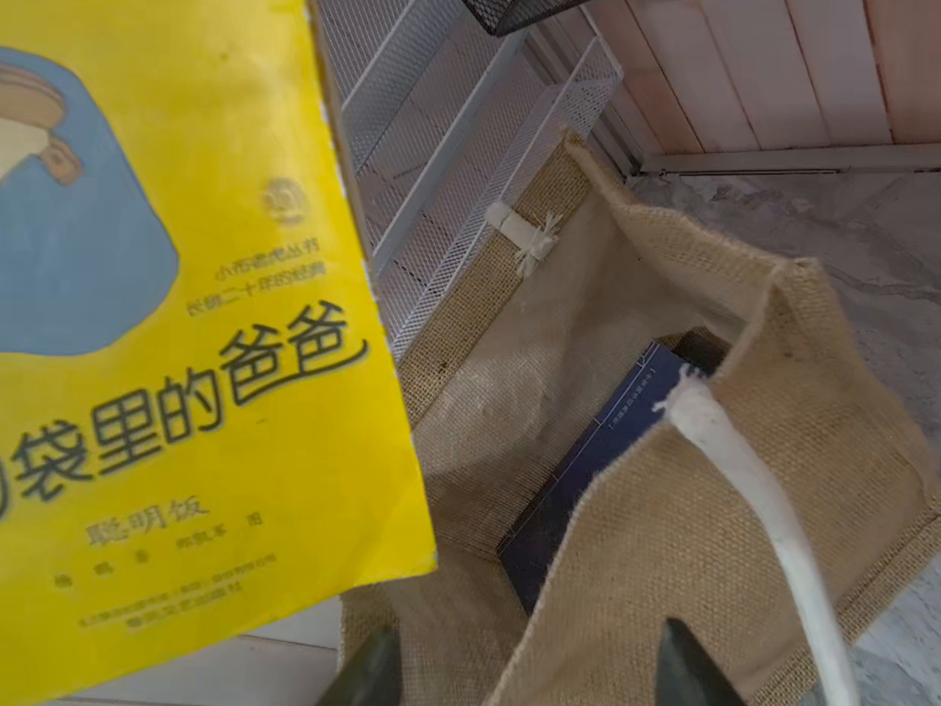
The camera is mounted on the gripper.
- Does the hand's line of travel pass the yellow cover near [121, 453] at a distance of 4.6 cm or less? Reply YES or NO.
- NO
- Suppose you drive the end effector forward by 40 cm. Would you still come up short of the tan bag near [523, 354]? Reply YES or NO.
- NO
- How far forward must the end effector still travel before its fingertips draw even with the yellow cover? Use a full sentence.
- For the fingertips to be even with the yellow cover, the arm must advance 3.3 cm.
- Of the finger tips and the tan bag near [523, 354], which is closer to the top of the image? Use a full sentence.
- The tan bag near [523, 354] is nearer the top of the image than the finger tips.
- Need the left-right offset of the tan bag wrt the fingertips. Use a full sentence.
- The lateral move that lines the hand up with the tan bag is 0.8 cm to the left.
